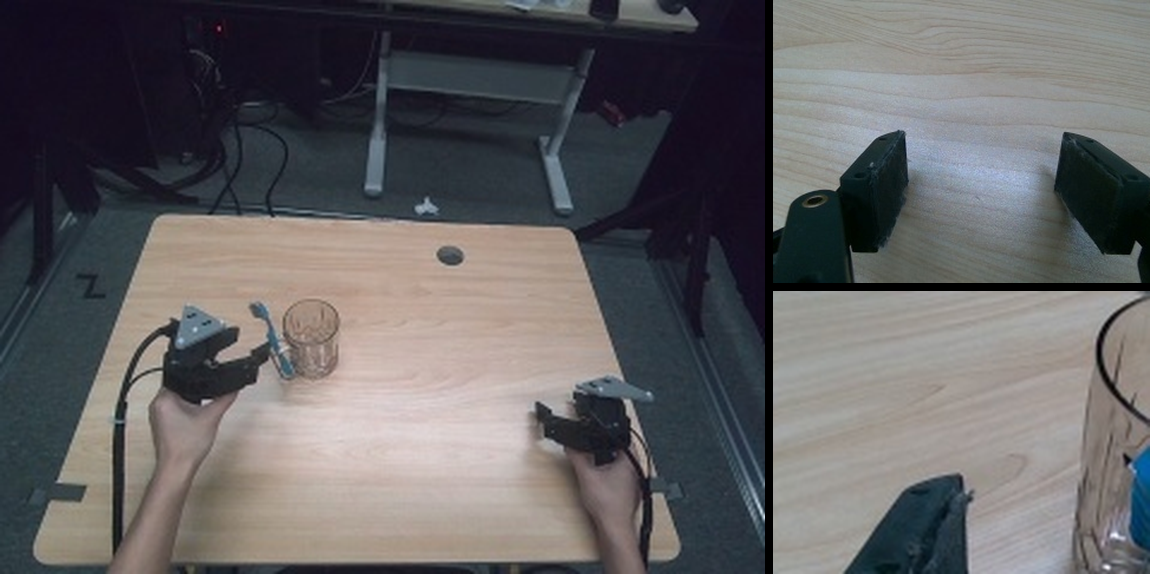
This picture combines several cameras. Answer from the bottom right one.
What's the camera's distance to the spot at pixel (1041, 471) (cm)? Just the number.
26.4
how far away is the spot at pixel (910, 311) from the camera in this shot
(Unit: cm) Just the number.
35.9
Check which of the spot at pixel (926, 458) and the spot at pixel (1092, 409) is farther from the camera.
spot at pixel (926, 458)
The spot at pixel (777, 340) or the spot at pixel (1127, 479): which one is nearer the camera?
spot at pixel (1127, 479)
